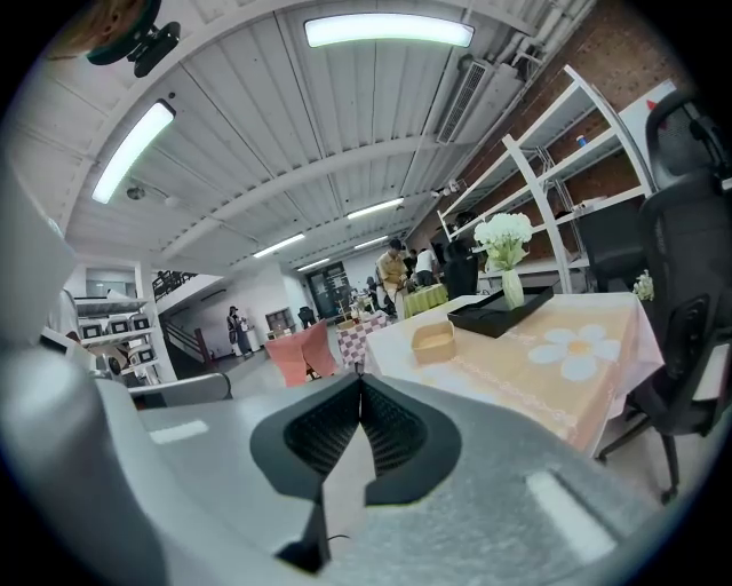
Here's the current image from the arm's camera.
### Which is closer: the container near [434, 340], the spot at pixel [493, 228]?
The spot at pixel [493, 228] is nearer the lens.

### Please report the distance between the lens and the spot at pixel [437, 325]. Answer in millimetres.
Close to 508 millimetres.

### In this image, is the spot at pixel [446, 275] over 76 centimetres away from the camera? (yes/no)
Yes.

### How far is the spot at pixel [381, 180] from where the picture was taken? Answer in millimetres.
That's 3006 millimetres.

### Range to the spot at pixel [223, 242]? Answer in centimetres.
Around 293.3 centimetres.

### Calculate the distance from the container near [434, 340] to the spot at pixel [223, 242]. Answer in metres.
roughly 4.086 metres

